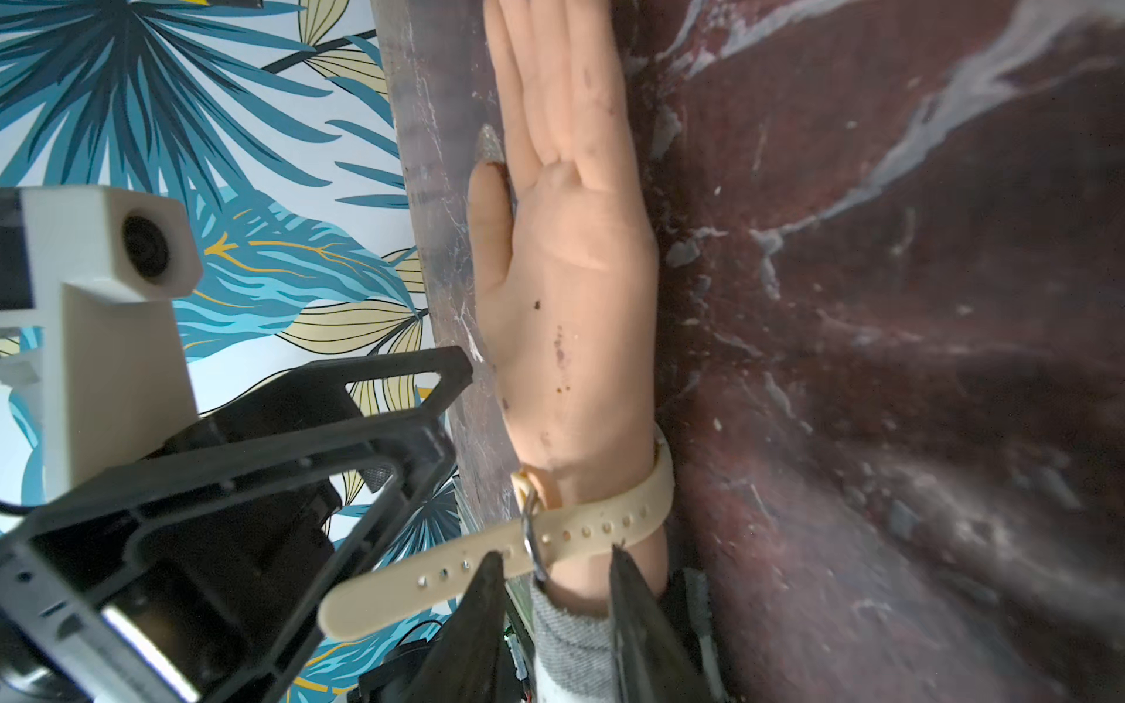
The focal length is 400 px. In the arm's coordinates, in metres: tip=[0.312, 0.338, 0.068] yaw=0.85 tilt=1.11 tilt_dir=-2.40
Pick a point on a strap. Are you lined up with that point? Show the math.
Strap: at (412, 584)
Where the gripper would land if lowered straight down: (725, 494)
Offset right in the image ≈ -0.018 m
Offset up in the image ≈ -0.007 m
Image right, in the arm's axes = (cos(yaw), sin(yaw)) = (cos(0.85), sin(0.85)) = (0.660, 0.751)
Image up, in the arm's axes = (-sin(yaw), cos(yaw)) = (-0.751, 0.660)
Move = offset right × image right + offset up × image up = -0.018 × (0.660, 0.751) + (-0.007) × (-0.751, 0.660) = (-0.007, -0.018) m
Target = tip + move = (0.312, 0.338) + (-0.007, -0.018) = (0.305, 0.320) m
Distance to move = √((-0.007)² + (-0.018)²) = 0.019 m
Lined up (within 0.02 m)? 0.019 < 0.02, so yes
